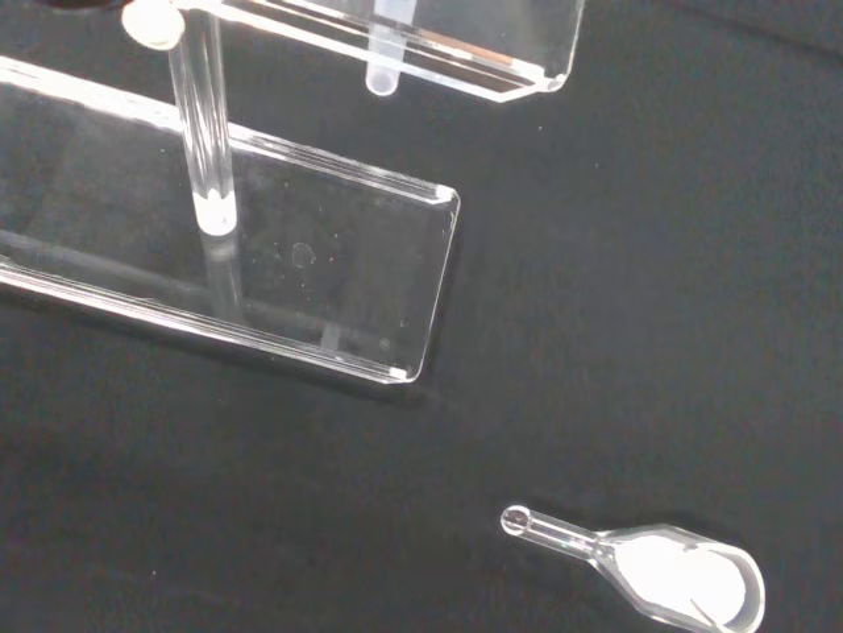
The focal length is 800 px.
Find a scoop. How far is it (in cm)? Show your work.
Pixel: (694, 583)
Endpoints: (500, 518), (764, 606)
Span in the image = √((764 − 500)² + (606 − 518)²) = 278 px
True span ≈ 11.0 cm
Depth = focal length × true span ÷ span in the image = 800 × 11.0 ÷ 278 = 31.7 cm
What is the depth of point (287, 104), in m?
0.380
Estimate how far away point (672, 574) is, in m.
0.320
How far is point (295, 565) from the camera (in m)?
0.303
